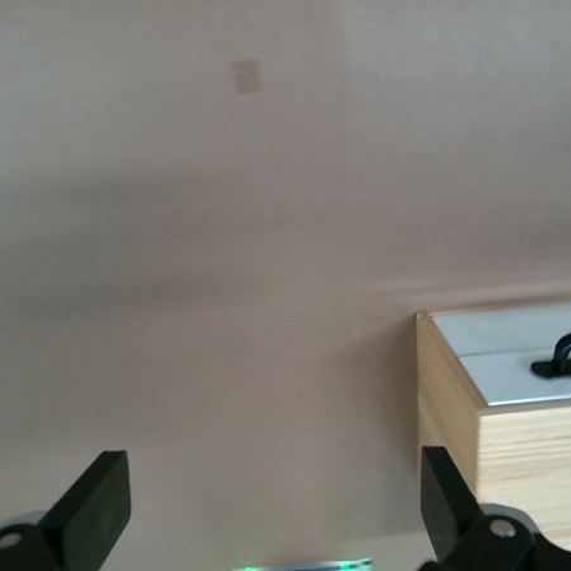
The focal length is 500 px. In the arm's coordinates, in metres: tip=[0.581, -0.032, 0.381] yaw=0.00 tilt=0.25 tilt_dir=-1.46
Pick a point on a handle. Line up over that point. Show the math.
Handle: pixel (557, 367)
Spot straight below the gripper: (287, 211)
Offset right in the image ≈ 0.229 m
Offset up in the image ≈ -0.110 m
Image right, in the arm's axes = (cos(yaw), sin(yaw)) = (cos(0.00), sin(0.00)) = (1.000, 0.000)
Image up, in the arm's axes = (-sin(yaw), cos(yaw)) = (0.000, 1.000)
Move = offset right × image right + offset up × image up = 0.229 × (1.000, 0.000) + (-0.110) × (0.000, 1.000) = (0.229, -0.110) m
New position = tip + move = (0.581, -0.032) + (0.229, -0.110) = (0.810, -0.142) m
Length of the move = √(0.229² + (-0.110)²) = 0.254 m
Lined up before the move (within 0.02 m)? 0.254 ≥ 0.02, so no
